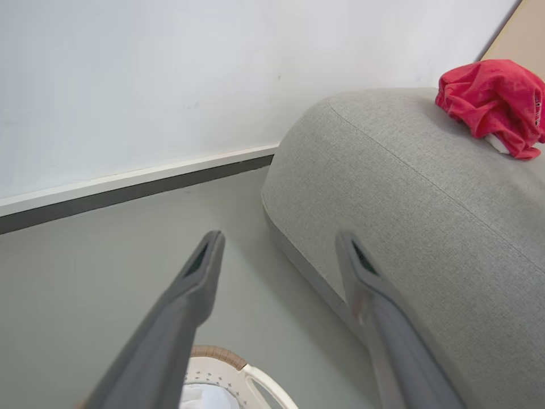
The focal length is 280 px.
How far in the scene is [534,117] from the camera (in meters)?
0.340

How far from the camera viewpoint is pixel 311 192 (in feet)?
1.397

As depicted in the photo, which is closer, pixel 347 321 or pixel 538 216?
pixel 538 216

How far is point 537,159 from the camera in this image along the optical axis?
387 mm

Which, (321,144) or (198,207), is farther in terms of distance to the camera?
(198,207)

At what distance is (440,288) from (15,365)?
542mm

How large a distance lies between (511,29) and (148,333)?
5.098 ft

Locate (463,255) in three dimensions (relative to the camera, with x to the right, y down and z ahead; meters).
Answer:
(0.212, 0.056, 0.300)

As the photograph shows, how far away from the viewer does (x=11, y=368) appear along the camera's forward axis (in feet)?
1.071

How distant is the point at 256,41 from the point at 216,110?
0.152 metres

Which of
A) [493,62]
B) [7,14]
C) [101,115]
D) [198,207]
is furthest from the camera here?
[198,207]

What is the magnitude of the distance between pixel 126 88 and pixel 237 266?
1.189 ft

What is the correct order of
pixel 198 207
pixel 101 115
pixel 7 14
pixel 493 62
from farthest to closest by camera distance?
pixel 198 207 → pixel 101 115 → pixel 493 62 → pixel 7 14

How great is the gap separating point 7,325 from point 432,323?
1.856 feet

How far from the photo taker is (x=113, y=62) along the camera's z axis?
404 millimetres

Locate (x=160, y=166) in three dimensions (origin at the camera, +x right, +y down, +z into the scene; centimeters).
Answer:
(-23.5, -8.0, 58.2)

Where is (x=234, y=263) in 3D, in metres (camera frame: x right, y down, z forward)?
(-0.076, 0.119, 0.547)

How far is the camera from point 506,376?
0.281 m

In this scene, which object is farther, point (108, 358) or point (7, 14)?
point (108, 358)

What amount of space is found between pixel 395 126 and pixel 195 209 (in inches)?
17.09

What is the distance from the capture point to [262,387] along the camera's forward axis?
0.897 ft

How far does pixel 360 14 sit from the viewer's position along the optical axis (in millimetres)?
659

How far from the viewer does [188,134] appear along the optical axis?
0.574 meters
